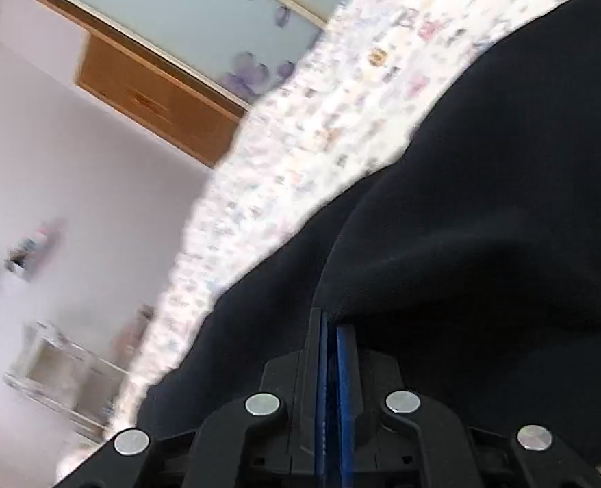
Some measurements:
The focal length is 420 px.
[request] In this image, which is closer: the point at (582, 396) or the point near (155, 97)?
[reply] The point at (582, 396)
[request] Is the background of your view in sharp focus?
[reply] No, the background looks soft and blurry.
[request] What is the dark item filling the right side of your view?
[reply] A piece of black fabric
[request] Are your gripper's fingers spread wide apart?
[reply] No, the fingers are nearly closed together.
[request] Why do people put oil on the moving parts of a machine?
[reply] Oil reduces friction, so the parts move smoothly and wear out more slowly.
